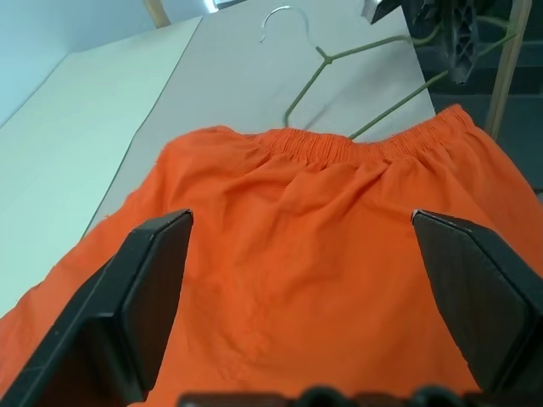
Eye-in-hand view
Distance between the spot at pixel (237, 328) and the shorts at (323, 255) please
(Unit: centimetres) around 8.0cm
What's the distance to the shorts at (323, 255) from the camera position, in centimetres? around 24.7cm
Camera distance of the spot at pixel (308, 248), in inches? around 9.9in
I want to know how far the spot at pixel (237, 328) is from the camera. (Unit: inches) around 9.3in
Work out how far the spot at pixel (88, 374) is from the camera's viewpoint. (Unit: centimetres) around 6.1cm
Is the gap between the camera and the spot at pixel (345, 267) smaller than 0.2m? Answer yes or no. no
